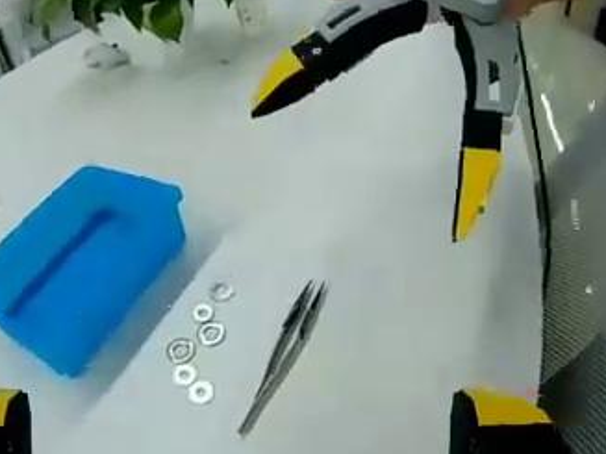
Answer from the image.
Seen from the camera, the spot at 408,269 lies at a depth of 11.8 in.
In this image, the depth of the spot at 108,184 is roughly 12.8 in.
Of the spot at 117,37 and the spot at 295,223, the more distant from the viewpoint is the spot at 117,37.
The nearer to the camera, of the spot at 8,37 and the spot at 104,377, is the spot at 104,377.
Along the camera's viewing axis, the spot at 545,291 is 11.0 in out.
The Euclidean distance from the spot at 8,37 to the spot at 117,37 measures 99.4 in.
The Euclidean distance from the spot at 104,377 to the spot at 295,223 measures 7.9 in.
